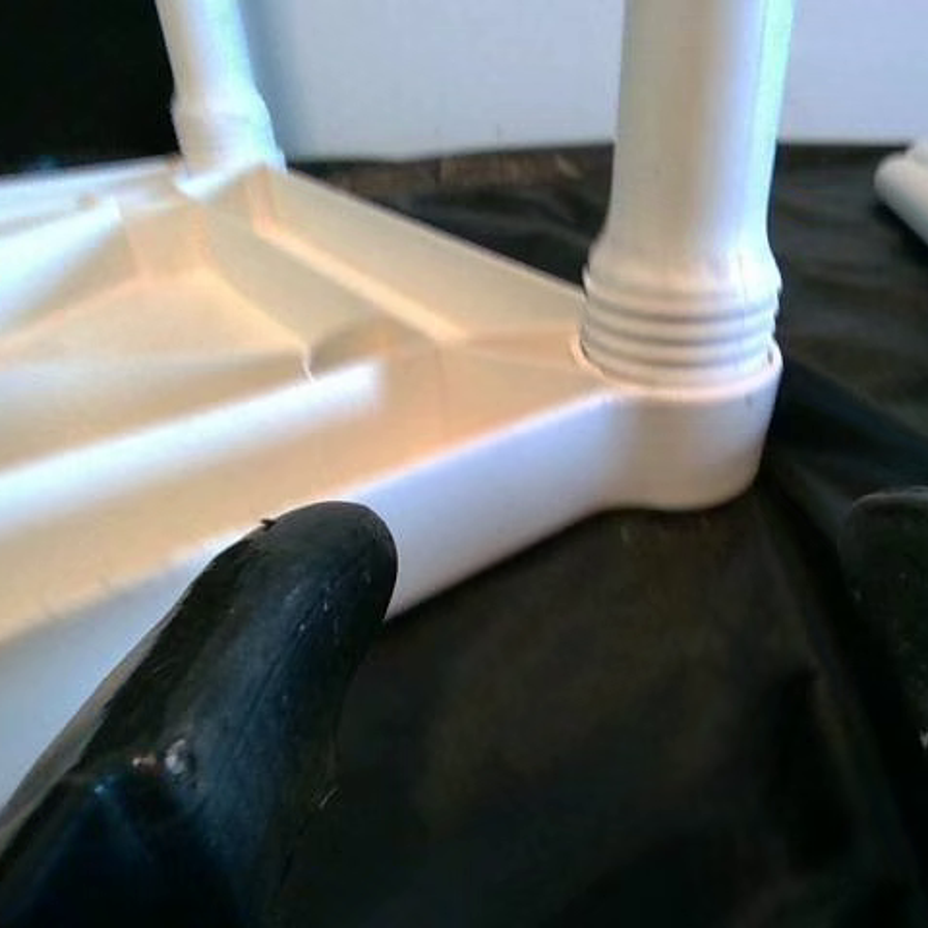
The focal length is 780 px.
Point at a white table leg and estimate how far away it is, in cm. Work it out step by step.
Pixel: (695, 136)
Endpoints: (611, 184), (768, 194)
Size in pixels = √((768 − 611)² + (194 − 184)²) = 157 px
Physical size ≈ 3.6 cm
Distance from the camera = focal length × physical size / size in pixels = 780 × 3.6 / 157 = 17.9 cm
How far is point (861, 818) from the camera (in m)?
0.131
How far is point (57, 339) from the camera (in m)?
0.294
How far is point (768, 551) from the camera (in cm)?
19.9
